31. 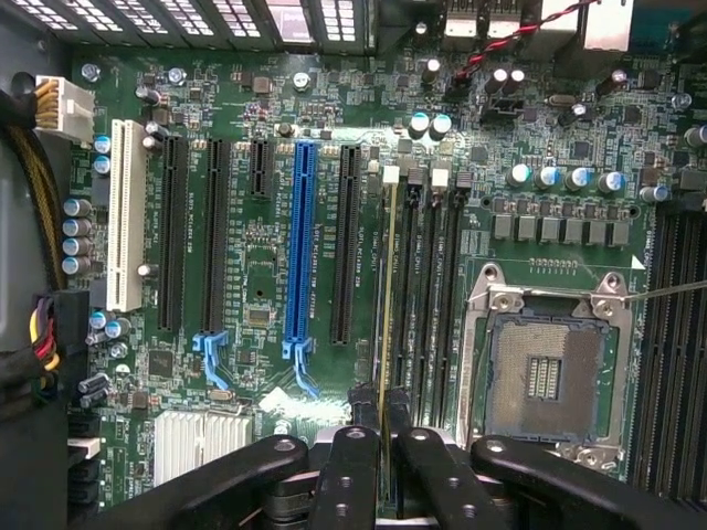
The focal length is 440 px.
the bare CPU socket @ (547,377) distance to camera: 202 millimetres
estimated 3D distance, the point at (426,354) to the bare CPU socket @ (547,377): 57 millimetres
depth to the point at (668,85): 195 millimetres
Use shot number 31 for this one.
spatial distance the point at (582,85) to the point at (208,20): 166 millimetres
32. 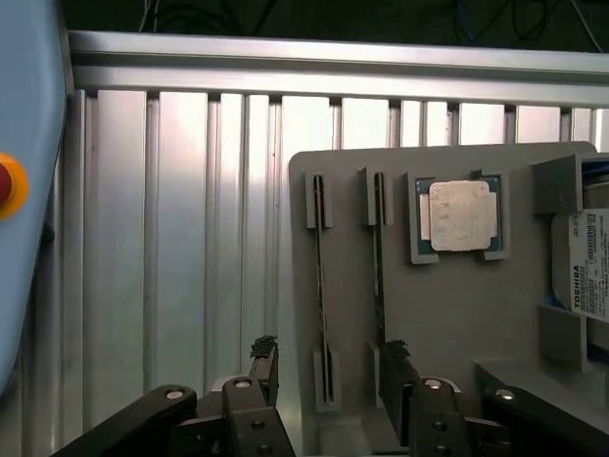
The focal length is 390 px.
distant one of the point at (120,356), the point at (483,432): the point at (120,356)
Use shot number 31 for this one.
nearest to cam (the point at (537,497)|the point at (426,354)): the point at (537,497)
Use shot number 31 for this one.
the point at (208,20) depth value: 176 millimetres
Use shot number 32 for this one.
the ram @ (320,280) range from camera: 236 millimetres
